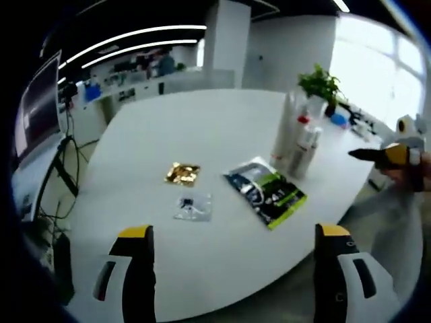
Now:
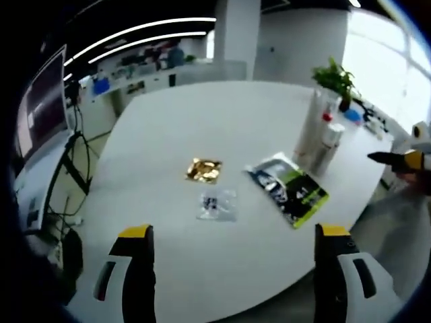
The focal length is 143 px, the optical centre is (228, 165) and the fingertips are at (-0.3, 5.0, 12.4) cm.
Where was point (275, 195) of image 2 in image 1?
[251, 197]
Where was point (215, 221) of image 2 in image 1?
[190, 221]
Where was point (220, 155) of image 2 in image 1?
[198, 161]
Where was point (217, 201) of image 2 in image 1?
[193, 202]
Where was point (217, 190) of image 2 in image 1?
[193, 192]
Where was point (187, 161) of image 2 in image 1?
[168, 166]
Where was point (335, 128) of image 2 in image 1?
[311, 129]
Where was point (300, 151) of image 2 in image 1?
[276, 155]
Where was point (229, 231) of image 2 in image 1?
[203, 231]
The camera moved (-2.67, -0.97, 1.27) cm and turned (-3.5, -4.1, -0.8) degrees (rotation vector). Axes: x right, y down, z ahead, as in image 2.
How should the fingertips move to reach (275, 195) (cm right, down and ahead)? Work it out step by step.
Match in image 1: (251, 197)
Lens distortion: too large to triangulate
Depth by eye: about 24.7 cm
Right of the camera: about 8.5 cm
Down from the camera: about 5.4 cm
Offset = (right, down, depth) - fingertips = (8.5, 5.4, 24.7) - (-0.3, 5.0, 12.4) = (8.8, 0.4, 12.3) cm
Between the fingers? no
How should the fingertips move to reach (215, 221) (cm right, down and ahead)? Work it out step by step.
Match in image 1: (190, 221)
Lens distortion: too large to triangulate
Depth by eye: about 21.3 cm
Right of the camera: about -2.2 cm
Down from the camera: about 8.7 cm
Offset = (right, down, depth) - fingertips = (-2.2, 8.7, 21.3) - (-0.3, 5.0, 12.4) = (-1.9, 3.7, 8.9) cm
Between the fingers? no
